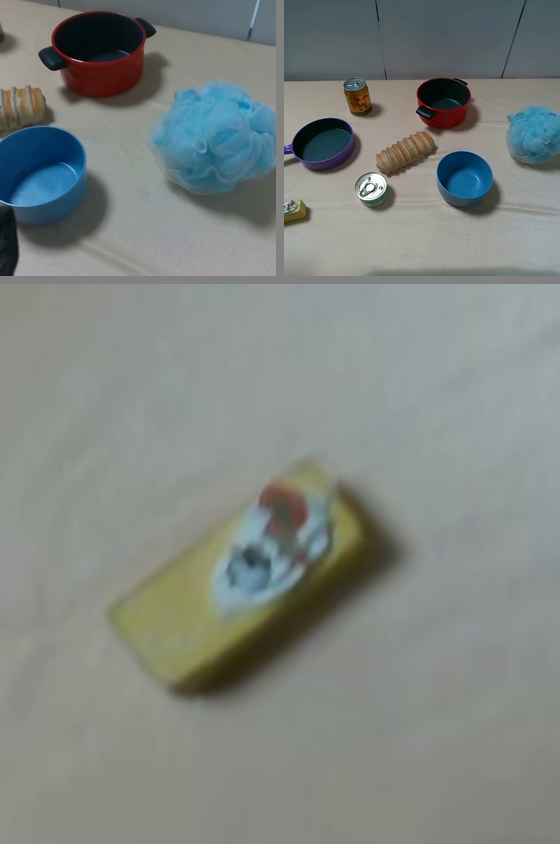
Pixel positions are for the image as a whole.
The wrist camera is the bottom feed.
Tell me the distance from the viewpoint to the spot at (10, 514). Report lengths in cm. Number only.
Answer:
36.2
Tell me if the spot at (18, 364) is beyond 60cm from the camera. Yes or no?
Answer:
no
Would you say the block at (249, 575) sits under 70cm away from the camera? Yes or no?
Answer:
yes
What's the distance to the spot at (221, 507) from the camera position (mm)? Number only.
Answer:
362
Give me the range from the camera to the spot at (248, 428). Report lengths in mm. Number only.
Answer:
365
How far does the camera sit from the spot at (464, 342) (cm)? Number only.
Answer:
36.8
